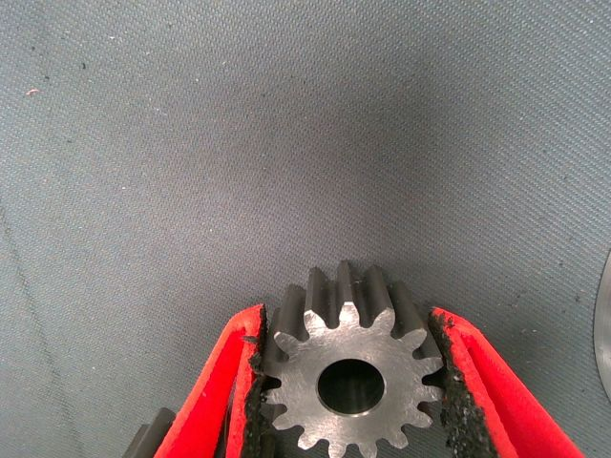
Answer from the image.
<question>what is distance of the point at (488, 125) to the camera</question>
<answer>The distance between the lens and the point at (488, 125) is 0.09 m.</answer>
<question>please estimate depth for the smaller gear at (352, 386)</question>
<answer>Seen from the camera, the smaller gear at (352, 386) lies at a depth of 0.08 m.</answer>
<question>What is the depth value of the point at (308, 421)?</question>
<answer>The point at (308, 421) is at a depth of 0.08 m.</answer>
